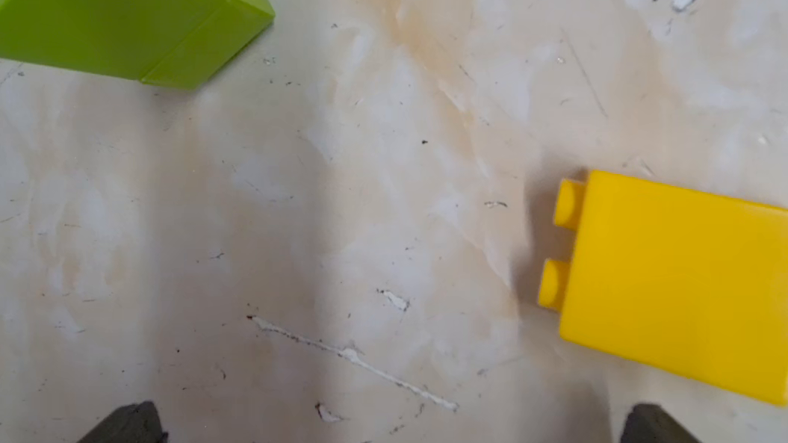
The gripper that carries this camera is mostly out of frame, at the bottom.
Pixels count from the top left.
(1) For the yellow brick at (683, 282), give the up-or-down offset from the gripper's boresight in the wrist image.
(1) 2.8 cm down
(2) 2.8 cm up
Solution: 2
(2) Does the yellow brick at (683, 282) appear on the right-hand side relative to the gripper?
(1) Yes
(2) No
Solution: 1
(3) What is the projected distance from the fingertips to the yellow brick at (683, 282) along the approach direction?
Solution: 0.8 cm
